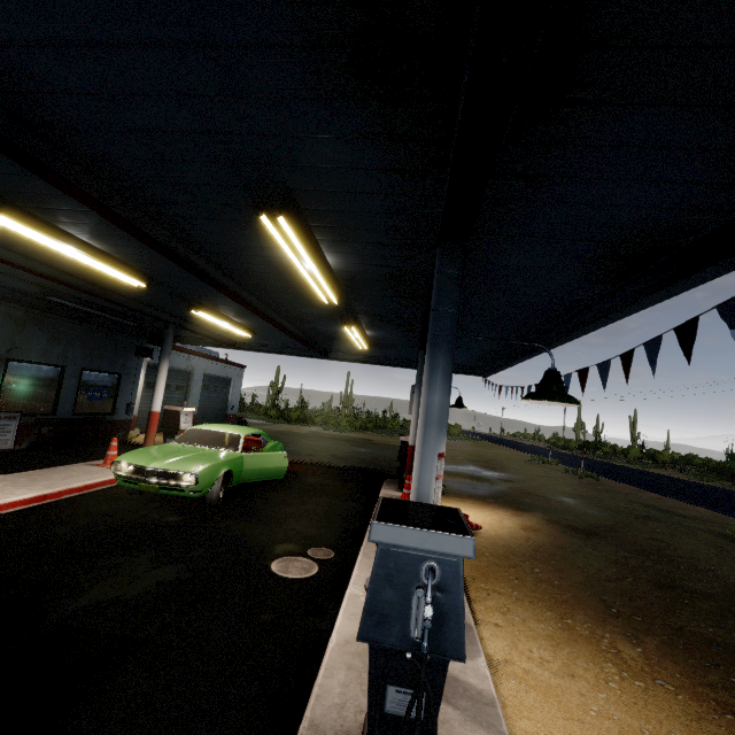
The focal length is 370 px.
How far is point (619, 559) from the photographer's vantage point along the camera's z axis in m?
6.98

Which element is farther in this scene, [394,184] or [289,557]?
[289,557]

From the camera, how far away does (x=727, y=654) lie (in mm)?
4203

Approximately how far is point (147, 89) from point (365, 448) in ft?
70.9

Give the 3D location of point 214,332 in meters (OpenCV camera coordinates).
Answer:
(-5.28, -1.21, 12.65)

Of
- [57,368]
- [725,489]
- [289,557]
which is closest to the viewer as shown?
[289,557]

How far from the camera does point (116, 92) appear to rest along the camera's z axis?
2465 mm

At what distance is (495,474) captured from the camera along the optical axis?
672 inches

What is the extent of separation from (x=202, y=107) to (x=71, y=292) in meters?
8.90

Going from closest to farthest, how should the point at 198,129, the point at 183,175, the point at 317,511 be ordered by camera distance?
1. the point at 198,129
2. the point at 183,175
3. the point at 317,511

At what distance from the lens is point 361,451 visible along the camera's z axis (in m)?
19.9

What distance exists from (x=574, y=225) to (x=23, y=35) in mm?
4132

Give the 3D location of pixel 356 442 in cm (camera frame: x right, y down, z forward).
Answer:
(-79, 545, 2662)

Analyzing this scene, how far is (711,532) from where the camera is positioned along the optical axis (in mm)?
9758

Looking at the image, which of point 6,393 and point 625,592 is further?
point 6,393

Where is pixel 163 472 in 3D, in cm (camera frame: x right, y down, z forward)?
(-387, 200, 698)

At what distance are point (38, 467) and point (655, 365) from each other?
1225cm

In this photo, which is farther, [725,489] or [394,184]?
[725,489]

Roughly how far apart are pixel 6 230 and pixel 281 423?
38077 mm

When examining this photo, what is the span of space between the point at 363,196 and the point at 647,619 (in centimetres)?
635

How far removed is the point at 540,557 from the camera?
6805mm

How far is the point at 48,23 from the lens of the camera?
6.66 ft

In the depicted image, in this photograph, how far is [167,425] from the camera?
435 inches
